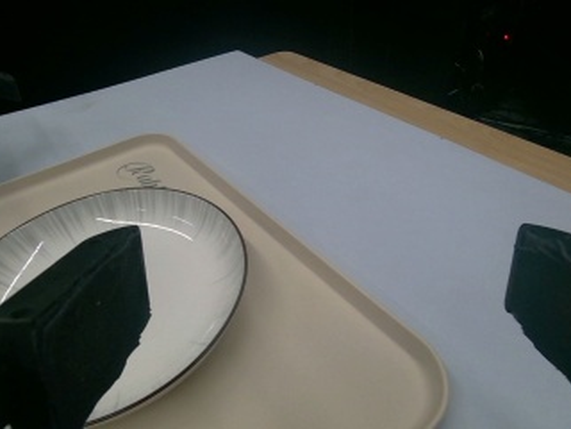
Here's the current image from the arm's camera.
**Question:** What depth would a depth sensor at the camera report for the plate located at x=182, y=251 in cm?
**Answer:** 29.5 centimetres

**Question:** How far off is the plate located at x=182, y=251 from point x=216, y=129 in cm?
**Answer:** 19.7 centimetres

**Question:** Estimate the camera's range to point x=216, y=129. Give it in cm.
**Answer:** 44.7 centimetres

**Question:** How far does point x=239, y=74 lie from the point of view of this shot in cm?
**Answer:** 57.3 centimetres

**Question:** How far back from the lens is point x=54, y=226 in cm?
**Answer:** 28.8 centimetres

